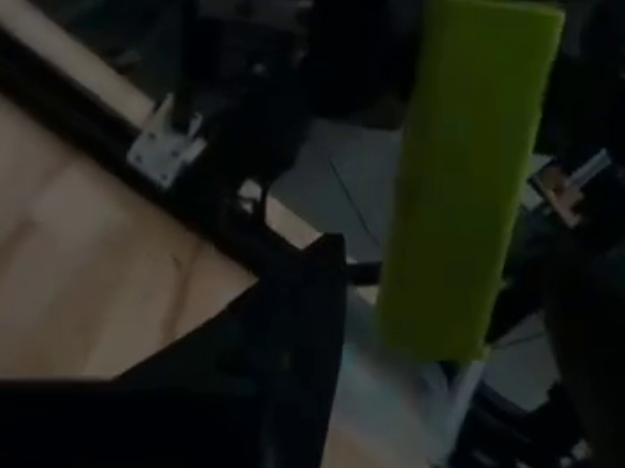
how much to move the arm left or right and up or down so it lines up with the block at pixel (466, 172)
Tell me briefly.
0.005 meters to the right and 0.015 meters up.
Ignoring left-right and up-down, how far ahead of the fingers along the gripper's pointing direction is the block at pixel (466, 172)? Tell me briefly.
Looks like 0.007 meters.
